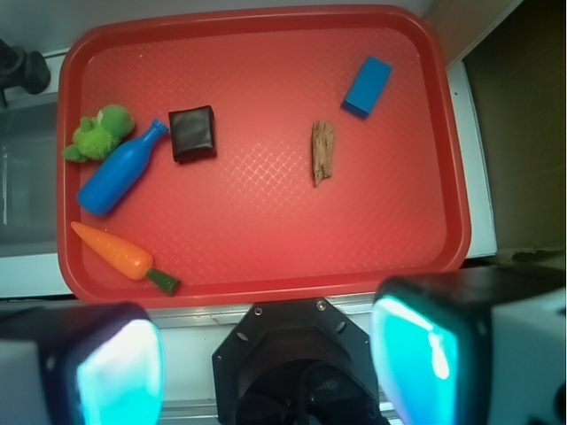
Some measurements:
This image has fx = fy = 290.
<question>So how far is the spot at pixel (38, 243) from the spot at pixel (299, 203), in meters? Return JSON.</question>
<answer>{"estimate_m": 0.298}</answer>
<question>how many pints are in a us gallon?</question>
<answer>there are 8 us pints in a us gallon.</answer>
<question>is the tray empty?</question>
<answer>no, there are several objects on it.</answer>
<question>Does the gap between the lens and the spot at pixel (400, 125) exceed 0.7 meters? Return JSON.</question>
<answer>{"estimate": false}</answer>
<question>How far off is the wood chip at (322, 150) from the spot at pixel (148, 226), in meters? Return JSON.</question>
<answer>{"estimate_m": 0.201}</answer>
<question>Guess how far the wood chip at (322, 150) is from the lens. [meters] Return JSON.</question>
<answer>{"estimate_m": 0.311}</answer>
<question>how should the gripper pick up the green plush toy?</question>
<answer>close gently around the middle of its body, since it's soft and will squash, and watch out for the bottle right beside it.</answer>
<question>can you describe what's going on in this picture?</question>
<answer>a red tray is seen from above with a handful of small things spread over it, including a green plush toy, a blue bottle, a toy carrot, a dark square block, a piece of wood and a blue block. dark gripper parts with a bright cyan glow show at the bottom of the view. the tray sits on a pale surface, with a grey basin-like area off to the left.</answer>
